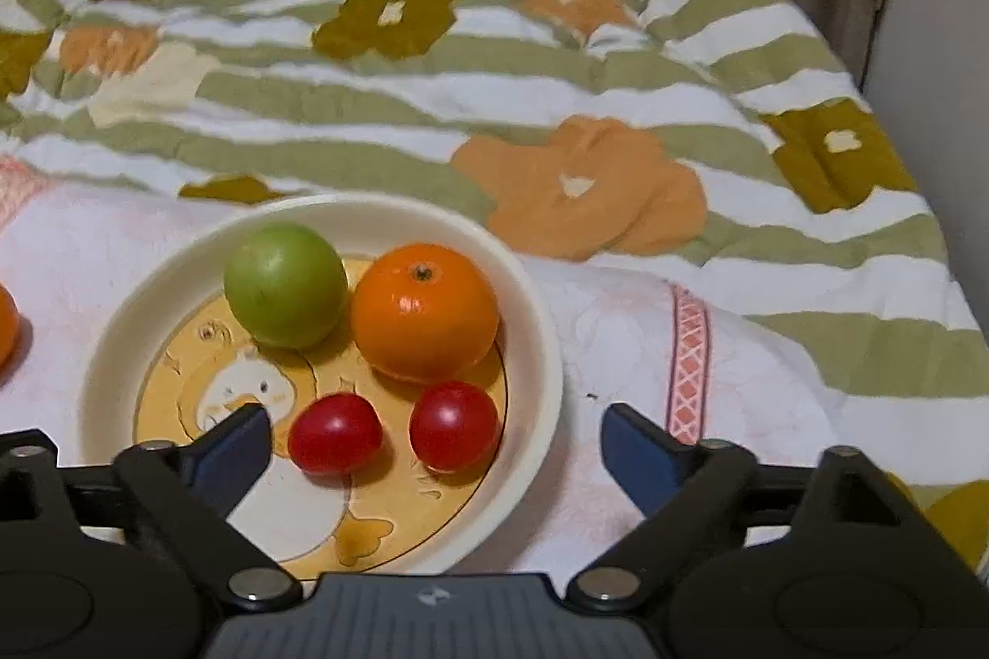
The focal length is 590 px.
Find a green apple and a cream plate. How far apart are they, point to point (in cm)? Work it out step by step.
Green apple: at (285, 285), depth ≈ 23.3 cm
Cream plate: at (105, 386), depth ≈ 22.5 cm
Offset across the image ≈ 9.3 cm
Depth offset = 23.3 − 22.5 = 0.8 cm
Total distance = √(offset across the image² + depth offset²) = √(9.3² + 0.8²) = 9.3 cm
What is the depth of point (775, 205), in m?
0.553
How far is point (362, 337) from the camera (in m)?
0.230
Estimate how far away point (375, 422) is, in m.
0.207
